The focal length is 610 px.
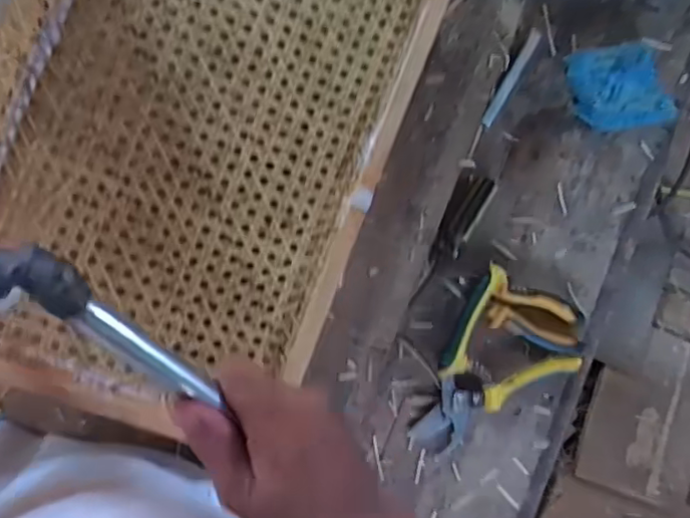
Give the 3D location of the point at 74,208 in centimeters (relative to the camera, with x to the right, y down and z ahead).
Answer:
(-20.2, -3.8, 45.0)

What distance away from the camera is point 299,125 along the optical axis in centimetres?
49.1

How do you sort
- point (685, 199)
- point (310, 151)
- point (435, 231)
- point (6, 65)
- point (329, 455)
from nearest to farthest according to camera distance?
point (329, 455), point (6, 65), point (310, 151), point (435, 231), point (685, 199)

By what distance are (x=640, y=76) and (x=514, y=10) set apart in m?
0.138

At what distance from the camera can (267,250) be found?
0.492m

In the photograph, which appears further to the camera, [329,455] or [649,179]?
[649,179]

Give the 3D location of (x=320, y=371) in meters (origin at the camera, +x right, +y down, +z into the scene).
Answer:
(-0.021, 0.097, 0.527)

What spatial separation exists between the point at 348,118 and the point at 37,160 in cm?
24.1

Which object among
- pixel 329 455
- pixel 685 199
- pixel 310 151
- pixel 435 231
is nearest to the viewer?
pixel 329 455

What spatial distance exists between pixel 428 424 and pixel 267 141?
0.328 meters

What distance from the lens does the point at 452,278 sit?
61.1 cm

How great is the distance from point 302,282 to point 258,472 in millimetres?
195

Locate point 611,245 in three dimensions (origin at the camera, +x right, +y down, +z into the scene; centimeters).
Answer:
(27.5, -1.4, 65.2)

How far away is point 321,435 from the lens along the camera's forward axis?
1.128 feet

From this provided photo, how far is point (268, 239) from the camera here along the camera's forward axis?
19.35 inches

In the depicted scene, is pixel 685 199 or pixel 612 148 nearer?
pixel 612 148

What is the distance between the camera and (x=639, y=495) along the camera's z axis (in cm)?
152.5

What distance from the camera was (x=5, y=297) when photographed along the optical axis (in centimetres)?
28.8

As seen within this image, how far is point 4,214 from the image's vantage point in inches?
17.22

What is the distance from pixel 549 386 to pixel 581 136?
26.1 centimetres

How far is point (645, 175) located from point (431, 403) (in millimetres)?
318

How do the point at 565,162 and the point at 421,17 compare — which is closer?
the point at 421,17

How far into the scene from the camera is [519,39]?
0.623 meters
